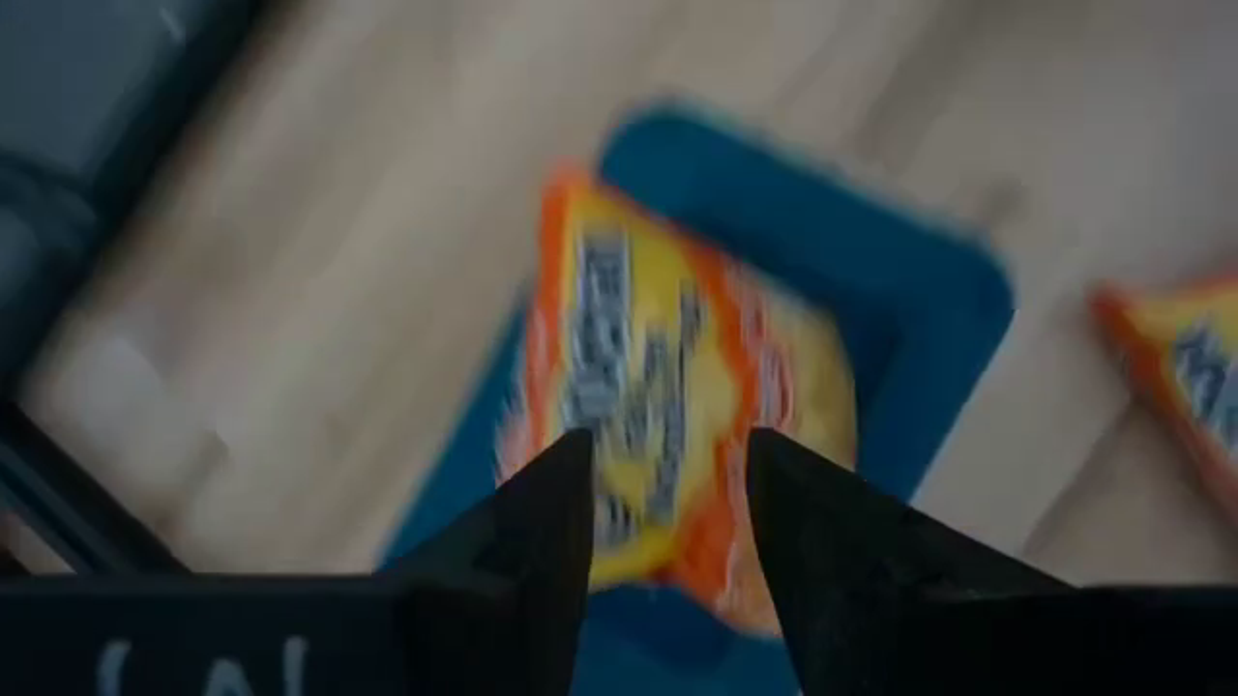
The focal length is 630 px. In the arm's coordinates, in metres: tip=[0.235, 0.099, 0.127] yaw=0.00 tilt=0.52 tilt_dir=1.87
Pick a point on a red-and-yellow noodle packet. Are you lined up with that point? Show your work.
Red-and-yellow noodle packet: pixel (677, 356)
Going straight down, the gripper lands at: (709, 454)
Error right in the picture ≈ -0.004 m
Error up in the picture ≈ 0.024 m
Picture right, in the arm's axes = (cos(yaw), sin(yaw)) = (cos(0.00), sin(0.00)) = (1.000, 0.000)
Picture up, in the arm's axes = (-sin(yaw), cos(yaw)) = (0.000, 1.000)
Move = error right · picture right + error up · picture up = -0.004 · (1.000, 0.000) + 0.024 · (0.000, 1.000) = (-0.004, 0.024) m
Goal = tip + move = (0.235, 0.099) + (-0.004, 0.024) = (0.231, 0.123) m
Length of the move = √((-0.004)² + 0.024²) = 0.024 m
Lined up (within 0.02 m)? 0.024 ≥ 0.02, so no
